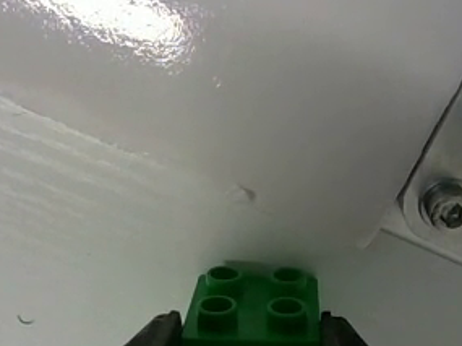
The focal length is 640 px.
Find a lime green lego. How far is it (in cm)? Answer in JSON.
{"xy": [252, 322], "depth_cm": 14.3}
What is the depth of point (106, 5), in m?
0.133
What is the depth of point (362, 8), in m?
0.131
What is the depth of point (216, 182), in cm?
15.0
